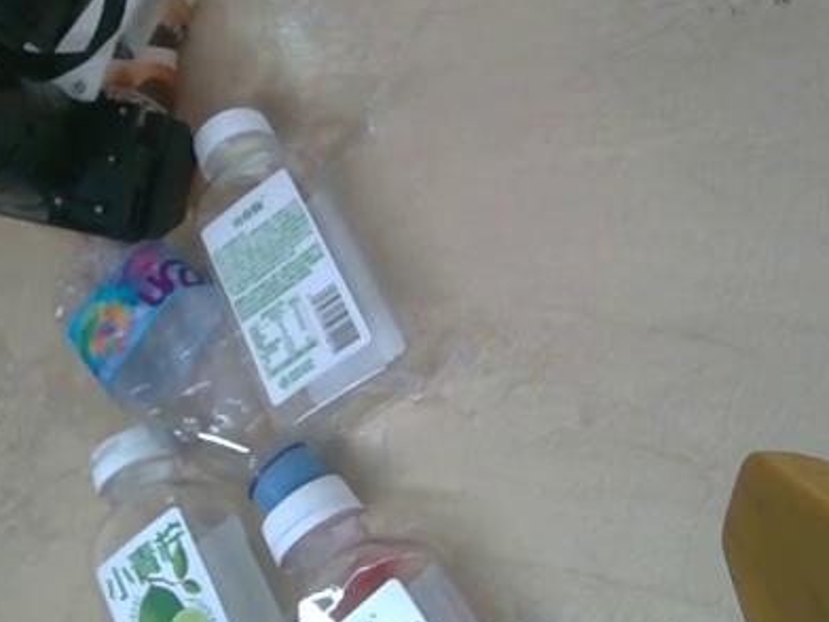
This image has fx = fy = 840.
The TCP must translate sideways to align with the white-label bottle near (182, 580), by 59 millimeters left.
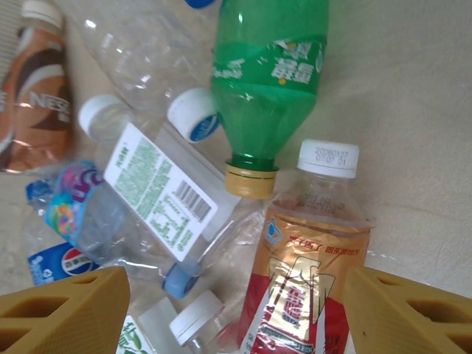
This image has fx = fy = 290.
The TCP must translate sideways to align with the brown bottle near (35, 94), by 183 millimeters left.
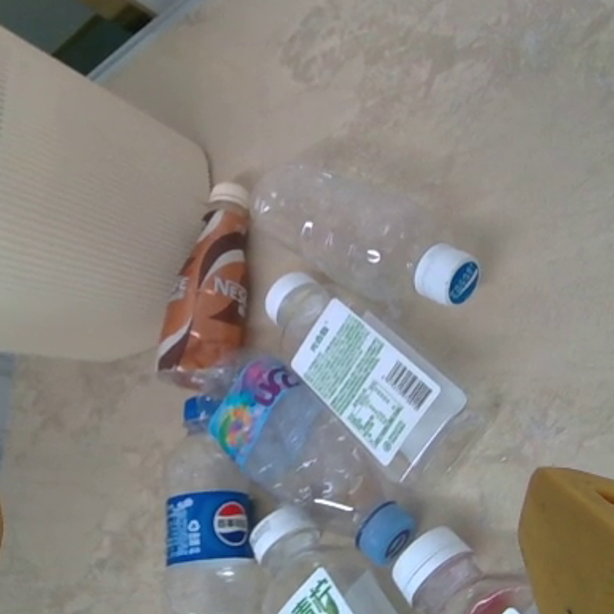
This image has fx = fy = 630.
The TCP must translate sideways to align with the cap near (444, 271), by 96 millimeters right.
